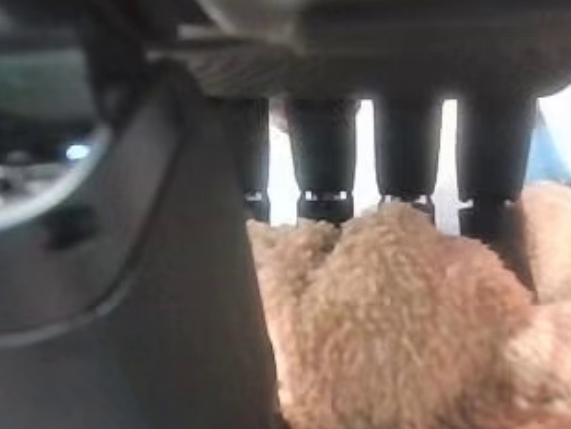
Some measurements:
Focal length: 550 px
Input: how much further back is pixel [398, 231] compared to pixel [76, 30]
Report lengths in cm.
Output: 2.3 centimetres
Input: how much further back is pixel [544, 197] compared to pixel [236, 286]
Report lengths in cm.
Output: 4.3 centimetres
Input: Could you tell me how far apart pixel [107, 251] and pixel [544, 197] really are (cm)?
Output: 8.9 centimetres
Input: What distance separates pixel [107, 251] from the camera (cm)?
Output: 5.3 centimetres
Input: Is distance camera to pixel [174, 354] smaller than 8.6 centimetres? Return a boolean.
Output: true
Input: Quick one: depth of pixel [559, 378] (cm)?
Output: 6.5 centimetres
Input: Kindly provide the distance between pixel [174, 354] and pixel [398, 231]. Report lengths in cm.
Output: 3.4 centimetres
